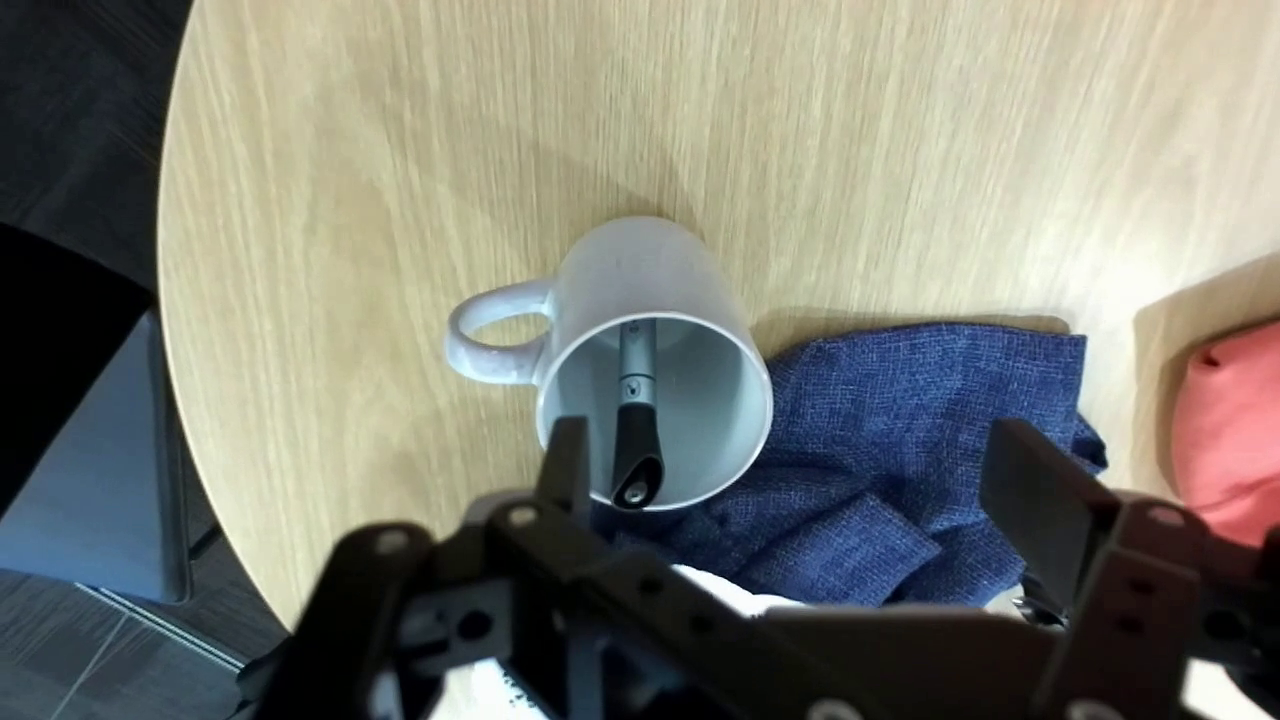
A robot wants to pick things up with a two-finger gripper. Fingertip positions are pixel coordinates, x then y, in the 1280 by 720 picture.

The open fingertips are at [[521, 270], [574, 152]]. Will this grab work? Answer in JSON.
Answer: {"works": false, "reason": "misses"}

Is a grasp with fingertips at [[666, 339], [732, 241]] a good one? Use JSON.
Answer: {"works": true}

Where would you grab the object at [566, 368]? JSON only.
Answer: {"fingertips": [[549, 391], [735, 279]]}

